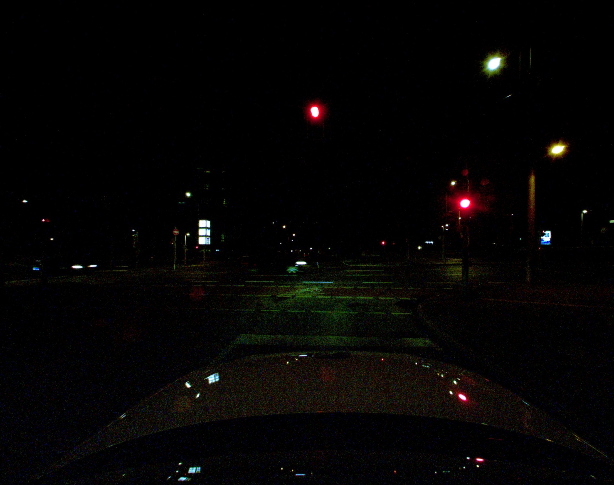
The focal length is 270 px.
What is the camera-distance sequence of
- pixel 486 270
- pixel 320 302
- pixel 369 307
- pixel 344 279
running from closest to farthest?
pixel 369 307 < pixel 320 302 < pixel 344 279 < pixel 486 270

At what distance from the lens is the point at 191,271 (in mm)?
25134

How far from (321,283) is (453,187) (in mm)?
44684

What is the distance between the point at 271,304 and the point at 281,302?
13.0 inches

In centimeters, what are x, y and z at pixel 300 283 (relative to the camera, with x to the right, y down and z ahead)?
(-28, 194, 1305)

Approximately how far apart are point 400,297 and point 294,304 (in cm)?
358

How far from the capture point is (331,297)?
896 centimetres

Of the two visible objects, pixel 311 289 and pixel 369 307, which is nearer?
pixel 369 307

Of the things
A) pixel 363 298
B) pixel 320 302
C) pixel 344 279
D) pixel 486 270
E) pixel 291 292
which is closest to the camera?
pixel 320 302

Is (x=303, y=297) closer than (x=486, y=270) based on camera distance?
Yes

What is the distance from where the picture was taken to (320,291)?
1033 cm

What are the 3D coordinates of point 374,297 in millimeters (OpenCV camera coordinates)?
(2270, 1810, 8885)

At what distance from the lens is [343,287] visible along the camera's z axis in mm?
11359

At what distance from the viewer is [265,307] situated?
755cm

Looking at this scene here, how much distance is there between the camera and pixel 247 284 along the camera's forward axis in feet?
41.5

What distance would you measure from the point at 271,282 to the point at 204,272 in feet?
33.4

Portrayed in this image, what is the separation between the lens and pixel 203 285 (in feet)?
41.2

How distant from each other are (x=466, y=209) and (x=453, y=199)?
1761 inches

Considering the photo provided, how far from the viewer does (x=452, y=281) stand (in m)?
13.1

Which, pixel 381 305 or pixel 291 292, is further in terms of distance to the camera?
pixel 291 292

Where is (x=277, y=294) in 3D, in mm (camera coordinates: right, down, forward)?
(-1037, 1814, 9548)

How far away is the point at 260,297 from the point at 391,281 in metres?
7.26

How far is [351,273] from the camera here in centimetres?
1777
